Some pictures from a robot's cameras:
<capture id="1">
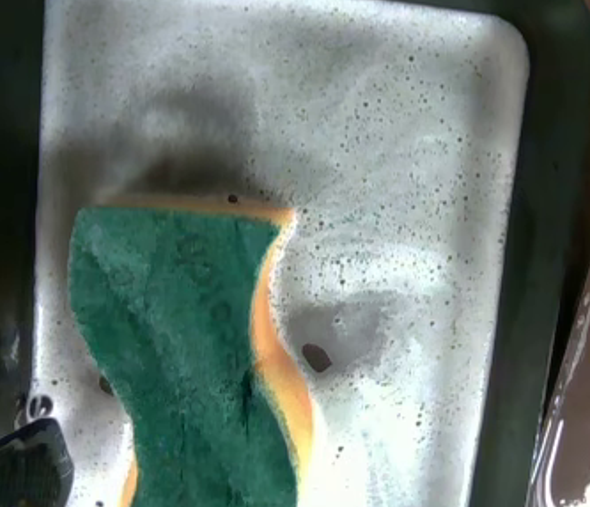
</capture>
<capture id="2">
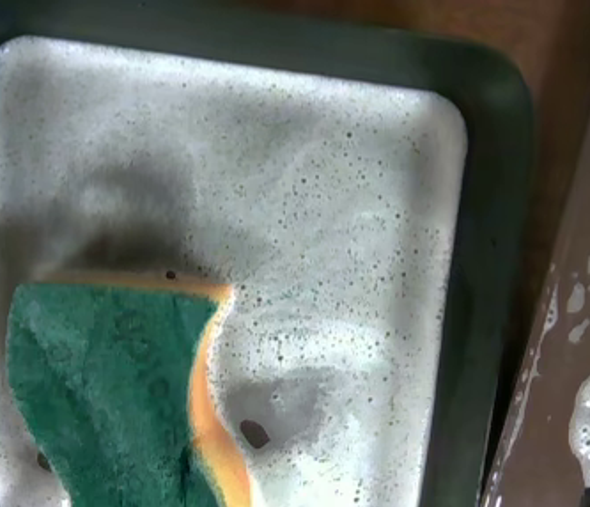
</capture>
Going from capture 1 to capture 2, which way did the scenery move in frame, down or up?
down
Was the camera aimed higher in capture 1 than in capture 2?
no
